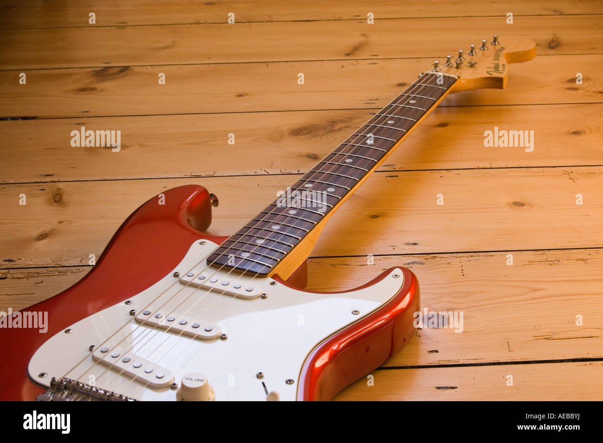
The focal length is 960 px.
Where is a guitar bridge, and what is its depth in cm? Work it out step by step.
Pixel: (78, 392)
Endpoints: (35, 397), (134, 400)
Apparent size = √((134 - 35)² + (400 - 397)²) = 99 px
Real size ≈ 7.0 cm
Distance = focal length · real size / apparent size = 960 · 7.0 / 99 = 67.9 cm
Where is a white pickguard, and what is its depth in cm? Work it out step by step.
Pixel: (218, 359)
Endpoints: (31, 359), (396, 293)
Apparent size = √((396 - 31)² + (359 - 293)²) = 371 px
Real size ≈ 27.9 cm
Distance = focal length · real size / apparent size = 960 · 27.9 / 371 = 72.2 cm
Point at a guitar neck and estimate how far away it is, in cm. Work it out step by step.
Pixel: (326, 187)
Endpoints: (235, 270), (451, 74)
Apparent size = √((451 - 235)² + (270 - 74)²) = 292 px
Real size ≈ 26.3 cm
Distance = focal length · real size / apparent size = 960 · 26.3 / 292 = 86.5 cm
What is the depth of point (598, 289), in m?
0.852
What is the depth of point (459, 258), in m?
0.893
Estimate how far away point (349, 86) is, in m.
1.198
